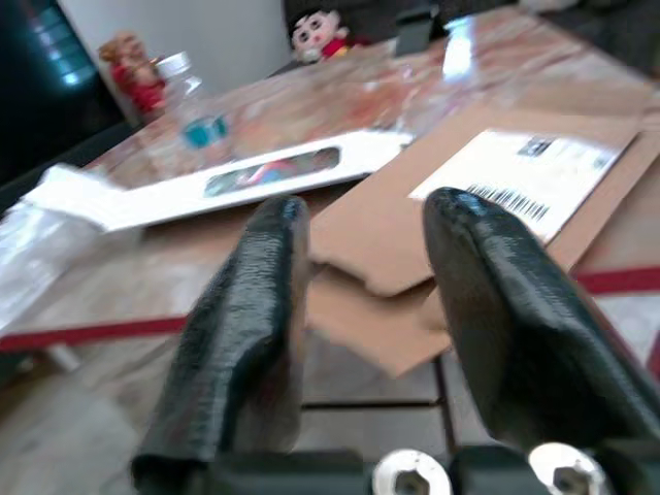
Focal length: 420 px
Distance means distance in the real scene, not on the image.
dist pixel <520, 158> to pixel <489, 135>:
1.8 inches
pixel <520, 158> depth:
9.9 inches
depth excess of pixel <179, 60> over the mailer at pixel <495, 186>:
7.8 inches
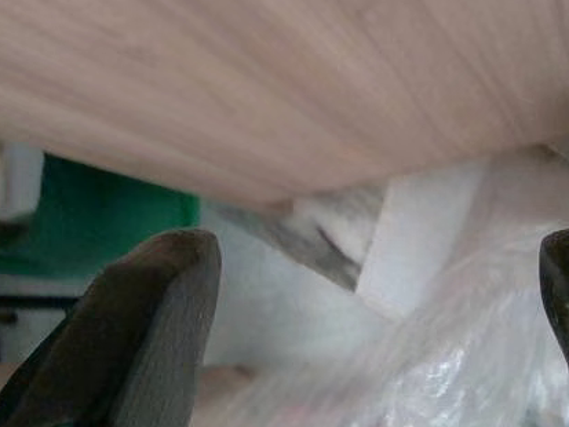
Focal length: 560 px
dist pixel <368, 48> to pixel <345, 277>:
18.8 inches
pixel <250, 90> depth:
16.1 inches
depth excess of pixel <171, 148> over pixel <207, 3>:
8.4 inches
